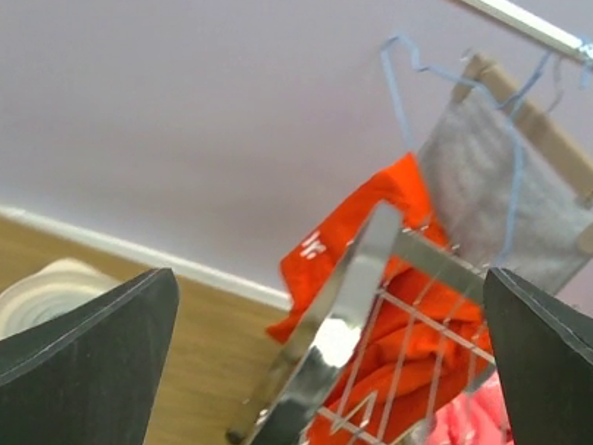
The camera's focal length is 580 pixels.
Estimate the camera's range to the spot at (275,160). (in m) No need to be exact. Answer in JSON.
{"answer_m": 0.80}

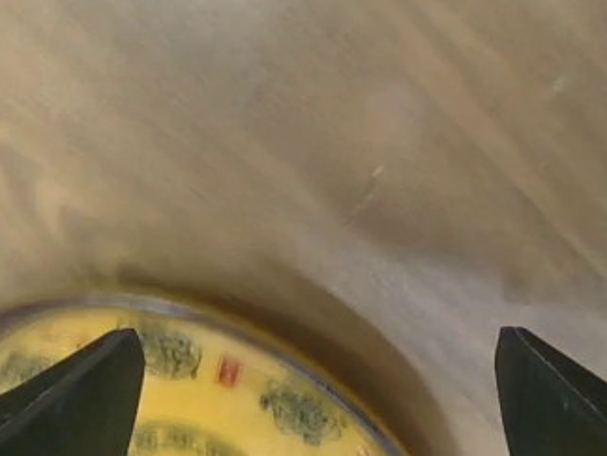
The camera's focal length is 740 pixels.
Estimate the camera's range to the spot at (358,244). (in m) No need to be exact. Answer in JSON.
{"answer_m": 0.17}

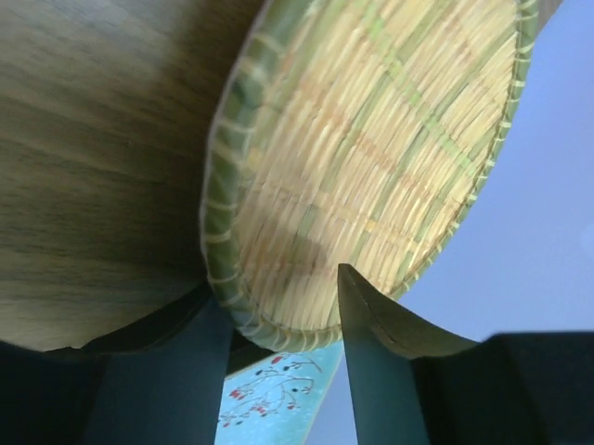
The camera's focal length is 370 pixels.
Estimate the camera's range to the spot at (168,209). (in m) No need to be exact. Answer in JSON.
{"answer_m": 0.12}

